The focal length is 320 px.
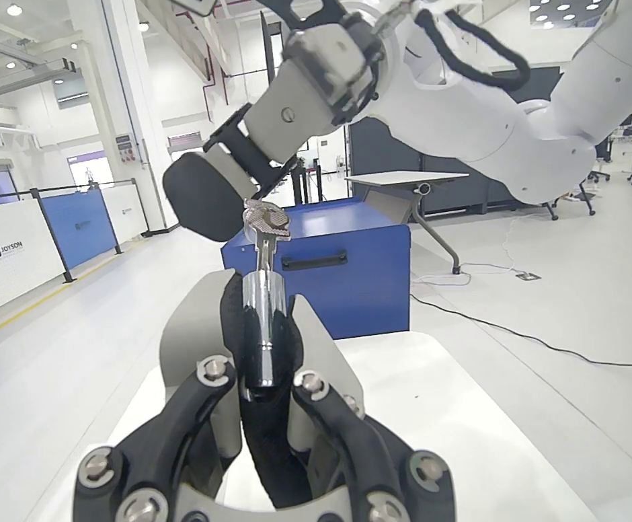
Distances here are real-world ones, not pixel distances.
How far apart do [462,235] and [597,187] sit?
9.666 feet

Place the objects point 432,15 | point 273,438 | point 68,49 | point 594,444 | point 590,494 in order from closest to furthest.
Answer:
point 273,438 < point 432,15 < point 590,494 < point 594,444 < point 68,49

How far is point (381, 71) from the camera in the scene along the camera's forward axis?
0.253 m

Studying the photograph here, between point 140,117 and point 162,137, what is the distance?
62.4 centimetres

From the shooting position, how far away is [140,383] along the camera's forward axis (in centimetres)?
153.6

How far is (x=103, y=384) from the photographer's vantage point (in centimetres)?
153.0

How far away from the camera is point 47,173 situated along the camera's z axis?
204.84 inches

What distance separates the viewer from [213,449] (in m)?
0.079

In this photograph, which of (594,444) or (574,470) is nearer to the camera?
(574,470)

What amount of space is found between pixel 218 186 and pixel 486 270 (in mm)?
2815

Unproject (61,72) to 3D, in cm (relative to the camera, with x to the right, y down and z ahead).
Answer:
(-390.5, -297.0, 461.6)

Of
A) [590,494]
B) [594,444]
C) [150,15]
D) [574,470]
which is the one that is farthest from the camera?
[150,15]

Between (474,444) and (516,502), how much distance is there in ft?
0.272

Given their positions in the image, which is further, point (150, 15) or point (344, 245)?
point (150, 15)

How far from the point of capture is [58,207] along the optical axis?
364.6 centimetres

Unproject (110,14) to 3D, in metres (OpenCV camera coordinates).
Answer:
(-2.749, -3.377, 4.185)

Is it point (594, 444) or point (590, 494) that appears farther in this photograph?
point (594, 444)

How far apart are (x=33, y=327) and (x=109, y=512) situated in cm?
336.9

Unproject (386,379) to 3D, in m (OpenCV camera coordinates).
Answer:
(0.121, 0.201, 0.550)

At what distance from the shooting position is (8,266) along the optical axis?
9.173 feet

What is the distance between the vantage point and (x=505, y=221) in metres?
3.995

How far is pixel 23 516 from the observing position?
0.809 metres

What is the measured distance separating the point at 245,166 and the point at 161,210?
6.258 metres
